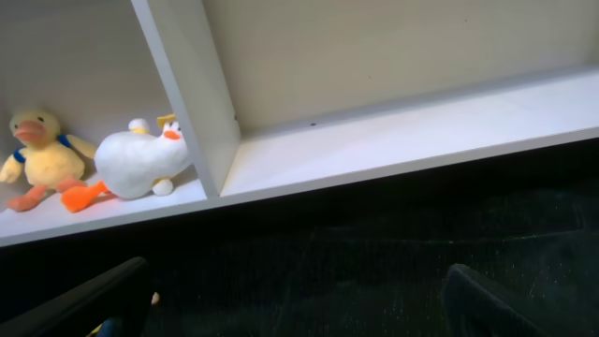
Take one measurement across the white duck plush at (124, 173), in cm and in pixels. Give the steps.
Real size ≈ 7.5 cm
Edges: (117, 133), (129, 198)
Size in the image = √((129 - 117)² + (198 - 133)²) = 66 px
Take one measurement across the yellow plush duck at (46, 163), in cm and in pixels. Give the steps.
Real size ≈ 11.8 cm
Edges: (39, 201), (56, 119)
Size in the image = √((56 - 39)² + (201 - 119)²) = 84 px
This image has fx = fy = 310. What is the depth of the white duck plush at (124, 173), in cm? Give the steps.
Distance = focal length · real size / size in the image = 310 · 7.5 / 66 = 35.2 cm
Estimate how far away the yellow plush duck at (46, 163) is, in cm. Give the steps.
Distance = focal length · real size / size in the image = 310 · 11.8 / 84 = 43.5 cm
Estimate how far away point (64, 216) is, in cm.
35.6
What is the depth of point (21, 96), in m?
0.433
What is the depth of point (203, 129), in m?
0.311
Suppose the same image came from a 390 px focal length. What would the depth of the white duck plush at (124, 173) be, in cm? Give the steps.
Distance = focal length · real size / size in the image = 390 · 7.5 / 66 = 44.3 cm
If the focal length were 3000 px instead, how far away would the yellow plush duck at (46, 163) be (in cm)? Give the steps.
Distance = focal length · real size / size in the image = 3000 · 11.8 / 84 = 421.4 cm
